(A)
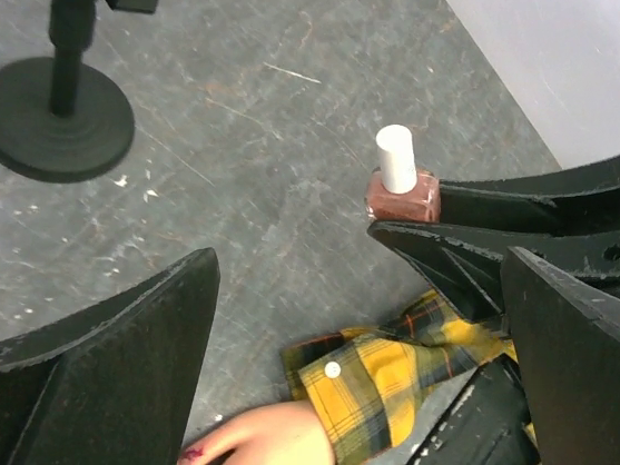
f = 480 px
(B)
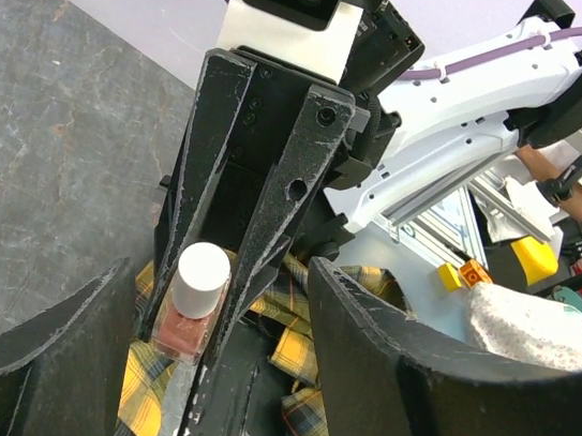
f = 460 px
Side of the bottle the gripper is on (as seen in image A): left
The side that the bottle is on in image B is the left.
